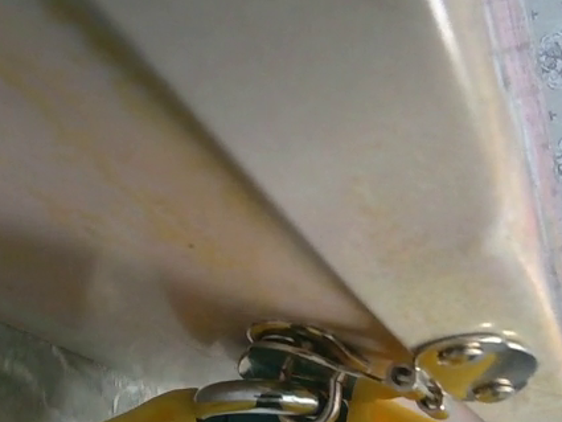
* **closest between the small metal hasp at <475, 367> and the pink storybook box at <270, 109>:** The pink storybook box.
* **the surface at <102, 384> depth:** 11 cm.
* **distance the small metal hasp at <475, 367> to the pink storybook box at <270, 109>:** 5 cm.
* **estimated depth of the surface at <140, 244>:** 7 cm.
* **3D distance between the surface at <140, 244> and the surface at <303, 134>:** 3 cm.
